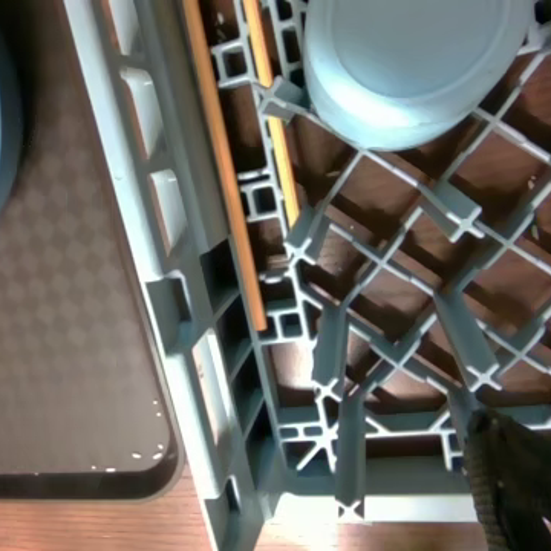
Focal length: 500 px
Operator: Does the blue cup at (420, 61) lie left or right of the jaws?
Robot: right
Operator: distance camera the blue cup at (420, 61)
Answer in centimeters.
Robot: 13.2 centimeters
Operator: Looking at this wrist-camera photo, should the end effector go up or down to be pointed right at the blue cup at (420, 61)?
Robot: up
